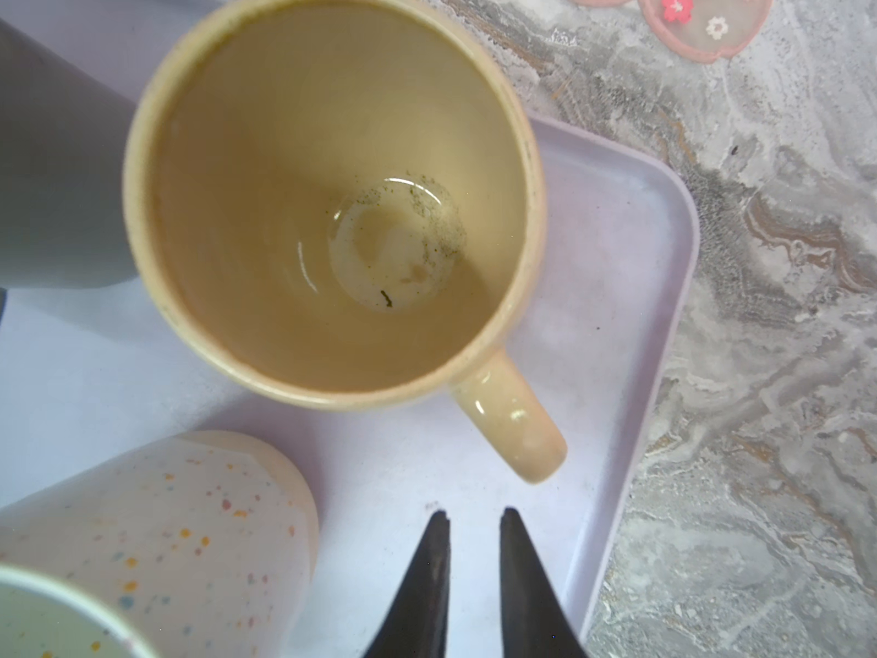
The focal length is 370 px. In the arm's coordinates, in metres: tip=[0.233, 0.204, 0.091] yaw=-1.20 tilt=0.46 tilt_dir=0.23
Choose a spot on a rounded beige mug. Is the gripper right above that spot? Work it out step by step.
Rounded beige mug: at (335, 200)
Where the gripper would land: (457, 433)
Gap right in the picture ≈ -0.048 m
Gap up in the picture ≈ 0.094 m
Picture right, in the arm's axes = (cos(yaw), sin(yaw)) = (cos(-1.20), sin(-1.20)) = (0.362, -0.932)
Picture up, in the arm's axes = (-sin(yaw), cos(yaw)) = (0.932, 0.362)
Move = gap right × picture right + gap up × picture up = -0.048 × (0.362, -0.932) + 0.094 × (0.932, 0.362) = (0.070, 0.079) m
Goal = tip + move = (0.233, 0.204) + (0.070, 0.079) = (0.303, 0.283) m
Distance to move = √(0.070² + 0.079²) = 0.106 m
Lined up (within 0.02 m)? 0.106 ≥ 0.02, so no
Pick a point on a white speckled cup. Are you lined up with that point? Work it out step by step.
White speckled cup: at (156, 558)
Where the gripper would land: (457, 433)
Gap right in the picture ≈ -0.073 m
Gap up in the picture ≈ -0.001 m
Picture right, in the arm's axes = (cos(yaw), sin(yaw)) = (cos(-1.20), sin(-1.20)) = (0.362, -0.932)
Picture up, in the arm's axes = (-sin(yaw), cos(yaw)) = (0.932, 0.362)
Move = gap right × picture right + gap up × picture up = -0.073 × (0.362, -0.932) + (-0.001) × (0.932, 0.362) = (-0.027, 0.068) m
Goal = tip + move = (0.233, 0.204) + (-0.027, 0.068) = (0.206, 0.272) m
Distance to move = √((-0.027)² + 0.068²) = 0.073 m
Lined up (within 0.02 m)? 0.073 ≥ 0.02, so no
